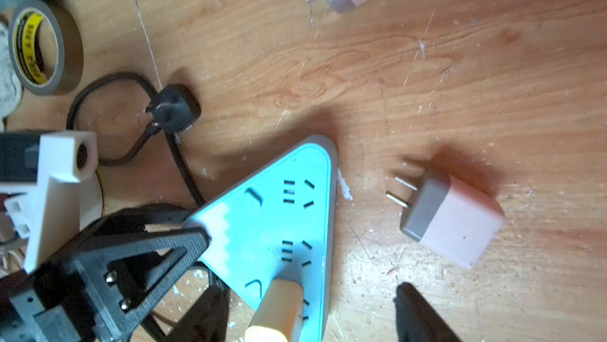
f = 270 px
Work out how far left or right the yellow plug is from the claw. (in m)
Roughly 0.022m left for the yellow plug.
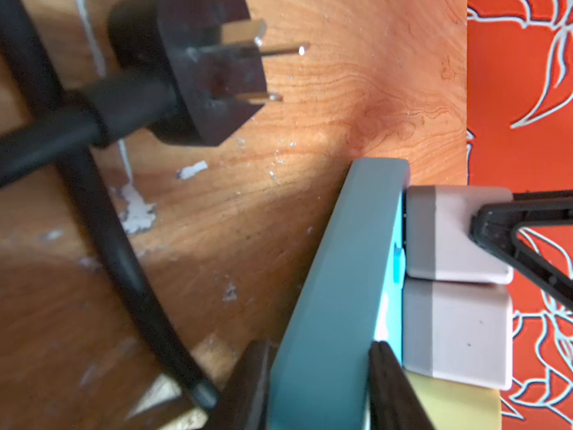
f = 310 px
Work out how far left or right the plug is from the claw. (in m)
Roughly 0.028m left for the plug.
